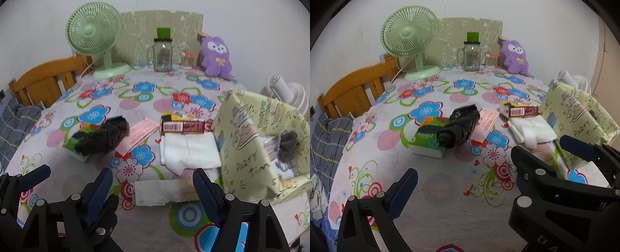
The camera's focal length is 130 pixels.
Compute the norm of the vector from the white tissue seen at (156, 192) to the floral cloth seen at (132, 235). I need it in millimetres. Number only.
63
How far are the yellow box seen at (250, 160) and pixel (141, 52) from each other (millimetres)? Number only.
637
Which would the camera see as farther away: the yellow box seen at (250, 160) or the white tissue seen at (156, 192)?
white tissue
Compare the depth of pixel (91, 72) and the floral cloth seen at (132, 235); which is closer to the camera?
floral cloth seen at (132, 235)
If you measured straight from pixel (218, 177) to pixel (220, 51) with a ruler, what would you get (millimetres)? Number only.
509
